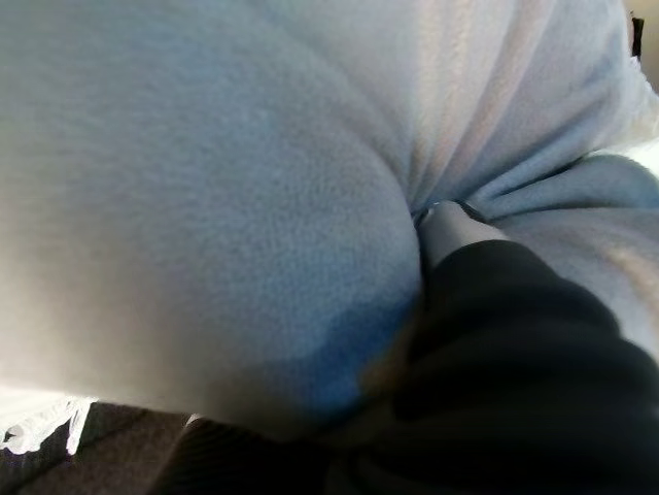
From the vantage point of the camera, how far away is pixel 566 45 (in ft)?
0.302

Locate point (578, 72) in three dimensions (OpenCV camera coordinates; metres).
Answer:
(0.077, -0.056, 0.096)

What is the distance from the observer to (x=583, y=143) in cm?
10.3

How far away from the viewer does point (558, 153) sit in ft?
0.334

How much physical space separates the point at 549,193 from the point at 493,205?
0.018m

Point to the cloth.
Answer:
(206, 186)

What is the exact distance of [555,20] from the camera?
3.49 inches

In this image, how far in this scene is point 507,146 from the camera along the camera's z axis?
0.099 metres

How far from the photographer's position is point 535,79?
9.4 centimetres

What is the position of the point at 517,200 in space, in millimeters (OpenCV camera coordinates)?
(61, -17, 102)

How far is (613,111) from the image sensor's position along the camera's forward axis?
10.1 centimetres

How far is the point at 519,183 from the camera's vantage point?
103mm
